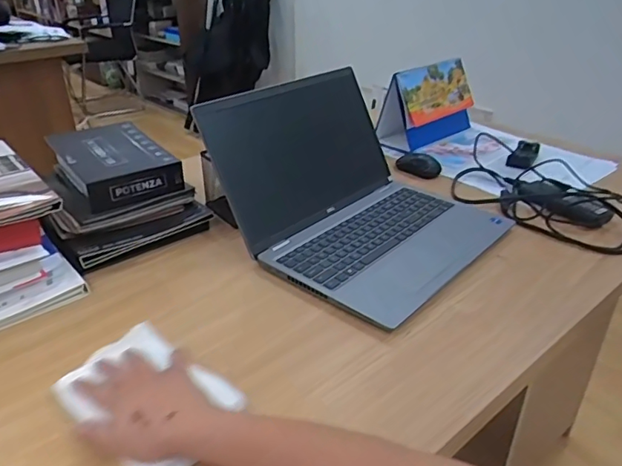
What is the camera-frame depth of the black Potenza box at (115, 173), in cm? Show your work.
Opposite edges: (45, 137), (183, 188)
Physical size across the view ~ 23.7 cm
Apparent size = sqrt((183 - 45)**2 + (188 - 137)**2) = 147 px
Focal length ~ 520 px
Depth = focal length * physical size / apparent size = 520 * 23.7 / 147 = 83.8 cm
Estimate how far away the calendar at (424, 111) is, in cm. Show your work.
Opposite edges: (375, 128), (473, 100)
Physical size across the view ~ 23.0 cm
Apparent size = sqrt((473 - 375)**2 + (128 - 100)**2) = 102 px
Depth = focal length * physical size / apparent size = 520 * 23.0 / 102 = 117.3 cm
